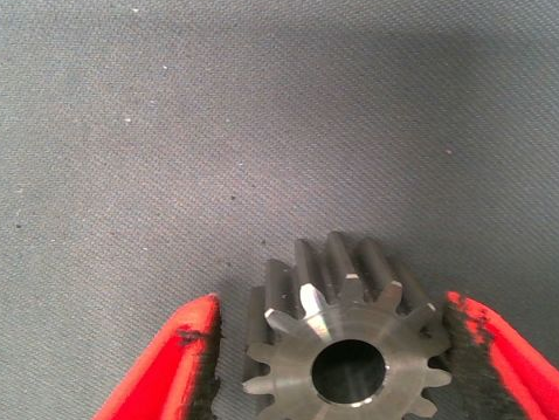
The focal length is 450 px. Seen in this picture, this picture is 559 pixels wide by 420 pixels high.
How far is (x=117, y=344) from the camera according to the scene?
115 mm

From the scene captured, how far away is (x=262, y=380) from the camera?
0.280 ft

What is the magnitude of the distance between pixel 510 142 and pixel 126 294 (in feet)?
0.32

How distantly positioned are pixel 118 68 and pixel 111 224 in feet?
0.12

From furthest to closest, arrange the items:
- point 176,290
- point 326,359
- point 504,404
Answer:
1. point 176,290
2. point 326,359
3. point 504,404

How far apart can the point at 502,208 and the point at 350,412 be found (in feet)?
0.19

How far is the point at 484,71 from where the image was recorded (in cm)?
9.7

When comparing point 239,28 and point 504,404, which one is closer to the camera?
point 504,404

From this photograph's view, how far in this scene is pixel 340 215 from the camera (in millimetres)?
105

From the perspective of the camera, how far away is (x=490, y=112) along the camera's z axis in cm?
9.9

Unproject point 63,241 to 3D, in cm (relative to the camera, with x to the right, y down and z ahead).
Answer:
(-5.1, 0.7, 10.7)

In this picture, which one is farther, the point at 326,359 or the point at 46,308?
the point at 46,308

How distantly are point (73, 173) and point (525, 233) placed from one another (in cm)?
10.8

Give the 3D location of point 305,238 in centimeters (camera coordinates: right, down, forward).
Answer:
(0.6, 0.7, 10.6)

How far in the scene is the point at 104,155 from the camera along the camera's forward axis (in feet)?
0.33

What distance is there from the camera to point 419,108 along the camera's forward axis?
0.10m

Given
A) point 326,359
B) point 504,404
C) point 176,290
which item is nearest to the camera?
point 504,404

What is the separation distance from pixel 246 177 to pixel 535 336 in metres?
0.09

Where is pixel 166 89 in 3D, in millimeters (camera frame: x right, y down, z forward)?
(-24, -26, 97)

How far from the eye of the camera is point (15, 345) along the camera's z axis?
115 millimetres

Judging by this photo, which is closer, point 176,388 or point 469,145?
point 176,388

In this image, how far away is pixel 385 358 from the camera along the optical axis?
3.28 inches
